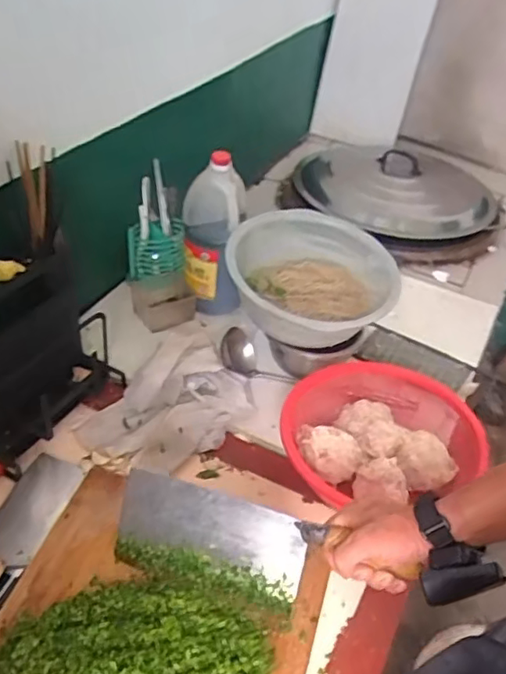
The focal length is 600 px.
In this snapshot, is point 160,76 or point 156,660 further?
point 160,76

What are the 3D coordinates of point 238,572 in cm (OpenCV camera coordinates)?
(-1.8, 26.7, 65.8)

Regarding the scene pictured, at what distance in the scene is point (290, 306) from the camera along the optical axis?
1.021 m

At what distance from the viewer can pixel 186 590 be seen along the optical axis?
2.296 ft

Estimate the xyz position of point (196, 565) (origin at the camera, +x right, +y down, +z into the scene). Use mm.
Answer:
(-65, 263, 666)

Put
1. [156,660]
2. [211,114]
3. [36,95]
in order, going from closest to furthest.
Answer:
[156,660], [36,95], [211,114]

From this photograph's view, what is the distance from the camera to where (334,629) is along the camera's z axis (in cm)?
72.3

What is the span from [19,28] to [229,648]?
0.814 meters

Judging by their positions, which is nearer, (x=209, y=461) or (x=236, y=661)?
(x=236, y=661)

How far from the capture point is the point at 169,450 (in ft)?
2.948

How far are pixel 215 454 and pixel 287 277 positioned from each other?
0.337m

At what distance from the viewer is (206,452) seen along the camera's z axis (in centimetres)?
91.6

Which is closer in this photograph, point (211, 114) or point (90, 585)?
point (90, 585)

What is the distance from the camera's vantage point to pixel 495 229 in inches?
61.72

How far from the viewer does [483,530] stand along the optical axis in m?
0.542

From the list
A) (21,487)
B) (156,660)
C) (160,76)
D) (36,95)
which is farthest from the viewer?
(160,76)

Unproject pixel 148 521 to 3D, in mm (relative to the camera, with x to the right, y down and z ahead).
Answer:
(-120, 213, 668)

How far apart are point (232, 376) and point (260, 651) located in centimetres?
44.1

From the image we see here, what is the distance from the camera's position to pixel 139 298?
1167mm

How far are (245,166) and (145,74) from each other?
0.598m

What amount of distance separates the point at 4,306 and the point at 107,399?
23.4 cm

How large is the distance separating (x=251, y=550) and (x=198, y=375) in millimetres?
368

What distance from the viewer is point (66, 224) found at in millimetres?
1113
